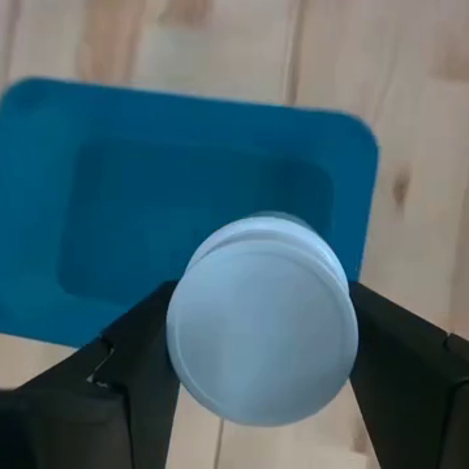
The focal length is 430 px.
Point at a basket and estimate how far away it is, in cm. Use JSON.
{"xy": [37, 222], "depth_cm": 24.9}
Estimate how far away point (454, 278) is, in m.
0.242
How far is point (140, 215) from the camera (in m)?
0.266
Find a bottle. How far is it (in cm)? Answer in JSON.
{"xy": [263, 336], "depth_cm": 8.1}
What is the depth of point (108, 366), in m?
0.063
